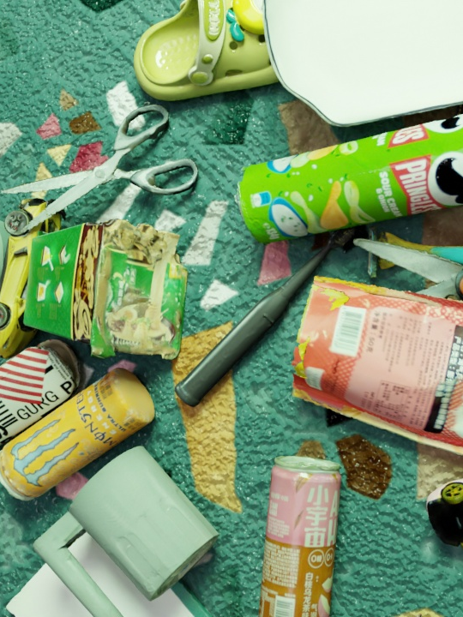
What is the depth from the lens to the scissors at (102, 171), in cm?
71.4
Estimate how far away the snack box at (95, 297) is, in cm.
69.6
